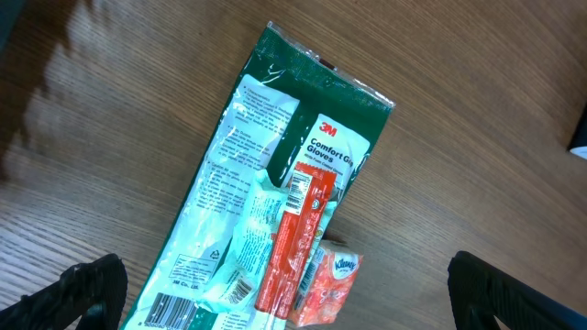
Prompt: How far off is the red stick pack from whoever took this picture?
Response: Around 0.230 meters

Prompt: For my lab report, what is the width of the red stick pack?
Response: Around 0.027 meters

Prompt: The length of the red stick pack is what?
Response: Around 0.119 meters

